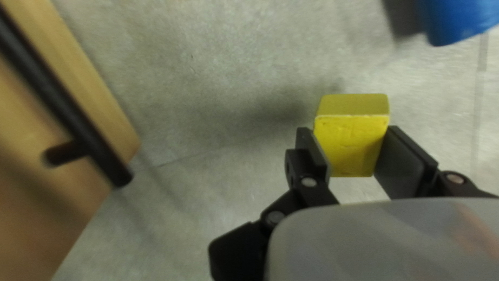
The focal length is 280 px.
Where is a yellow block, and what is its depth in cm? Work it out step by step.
Pixel: (351, 142)
Edge pixels: (351, 94), (351, 176)
Span in the image = 176 - 94 = 82 px
True span ≈ 4.6 cm
Distance = focal length · true span / span in the image = 280 · 4.6 / 82 = 15.7 cm
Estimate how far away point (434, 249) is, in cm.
6.8
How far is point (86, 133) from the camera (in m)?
0.130
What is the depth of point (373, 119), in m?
0.137
